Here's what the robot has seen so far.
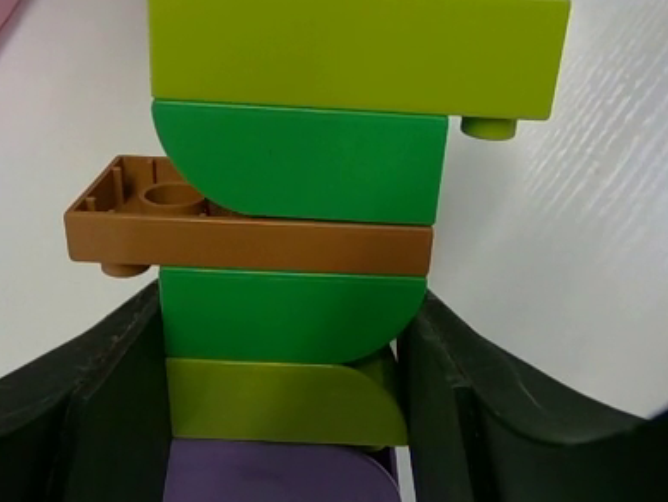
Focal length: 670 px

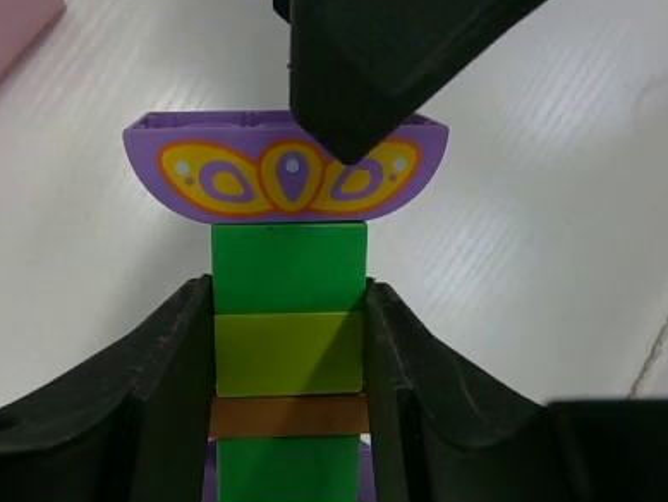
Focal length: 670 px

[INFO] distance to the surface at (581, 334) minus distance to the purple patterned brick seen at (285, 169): 20.5 cm
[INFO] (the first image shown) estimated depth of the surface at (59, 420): 8.0 cm
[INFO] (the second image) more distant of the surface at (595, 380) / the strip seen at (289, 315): the surface at (595, 380)
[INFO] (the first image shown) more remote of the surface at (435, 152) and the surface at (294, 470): the surface at (294, 470)
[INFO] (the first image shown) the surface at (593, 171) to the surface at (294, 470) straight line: 15.2 cm
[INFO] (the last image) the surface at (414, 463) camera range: 7.5 cm
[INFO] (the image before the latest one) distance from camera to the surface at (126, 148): 26.0 cm
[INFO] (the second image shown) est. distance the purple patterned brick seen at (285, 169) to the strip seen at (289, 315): 3.1 cm
